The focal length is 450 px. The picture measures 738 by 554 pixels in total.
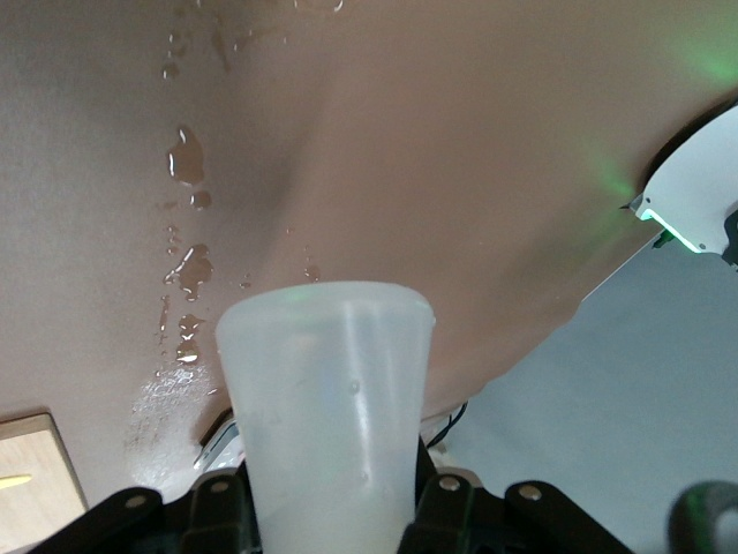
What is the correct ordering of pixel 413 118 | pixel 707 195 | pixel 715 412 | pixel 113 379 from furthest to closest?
1. pixel 715 412
2. pixel 707 195
3. pixel 113 379
4. pixel 413 118

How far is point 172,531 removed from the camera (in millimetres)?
105

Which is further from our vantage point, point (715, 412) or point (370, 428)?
point (715, 412)

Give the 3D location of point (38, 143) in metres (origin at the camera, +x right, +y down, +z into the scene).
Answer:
(-0.158, -0.064, 0.209)

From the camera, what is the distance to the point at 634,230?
0.65m

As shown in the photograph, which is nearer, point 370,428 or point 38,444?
point 370,428

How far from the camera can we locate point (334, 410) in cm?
11.7

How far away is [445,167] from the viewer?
351 mm

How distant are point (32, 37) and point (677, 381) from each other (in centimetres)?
154.7

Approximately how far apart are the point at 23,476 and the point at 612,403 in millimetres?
1531

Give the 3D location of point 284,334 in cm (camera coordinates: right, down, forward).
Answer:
(-2.3, 1.4, 11.7)

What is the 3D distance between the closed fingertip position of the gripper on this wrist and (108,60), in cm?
18.9

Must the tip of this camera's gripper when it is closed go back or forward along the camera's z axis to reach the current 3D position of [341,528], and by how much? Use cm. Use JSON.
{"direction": "back", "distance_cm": 4.9}

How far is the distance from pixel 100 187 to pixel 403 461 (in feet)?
0.72

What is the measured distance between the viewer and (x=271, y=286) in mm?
380

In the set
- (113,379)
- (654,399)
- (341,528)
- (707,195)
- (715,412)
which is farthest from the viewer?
(654,399)

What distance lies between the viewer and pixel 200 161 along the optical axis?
0.829 feet

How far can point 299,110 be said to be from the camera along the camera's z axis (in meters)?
0.25

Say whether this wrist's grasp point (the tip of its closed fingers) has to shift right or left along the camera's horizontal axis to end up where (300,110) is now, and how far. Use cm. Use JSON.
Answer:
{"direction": "left", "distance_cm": 3.0}

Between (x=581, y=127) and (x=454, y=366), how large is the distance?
0.54 meters

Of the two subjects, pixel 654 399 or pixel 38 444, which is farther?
pixel 654 399

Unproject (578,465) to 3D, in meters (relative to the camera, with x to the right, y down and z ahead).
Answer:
(0.741, 0.670, 1.589)

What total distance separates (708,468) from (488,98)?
144.1 cm

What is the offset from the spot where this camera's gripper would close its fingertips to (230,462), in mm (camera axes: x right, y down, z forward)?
(-174, 179, 414)

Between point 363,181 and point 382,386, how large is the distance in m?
0.23

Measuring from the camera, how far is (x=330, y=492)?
0.12 m

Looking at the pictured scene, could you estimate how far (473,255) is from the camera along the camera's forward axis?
493 millimetres
